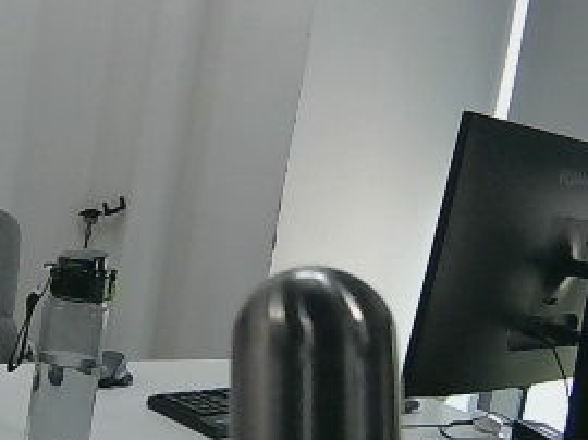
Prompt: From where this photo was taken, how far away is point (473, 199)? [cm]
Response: About 110.8 centimetres.

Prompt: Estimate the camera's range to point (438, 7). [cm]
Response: I'd estimate 277.5 centimetres.

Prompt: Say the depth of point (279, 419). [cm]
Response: Close to 11.5 centimetres.

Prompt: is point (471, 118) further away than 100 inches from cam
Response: no

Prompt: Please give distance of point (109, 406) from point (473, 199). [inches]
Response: About 22.1 inches, straight-line.

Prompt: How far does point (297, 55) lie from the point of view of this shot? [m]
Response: It's 2.485 metres away.

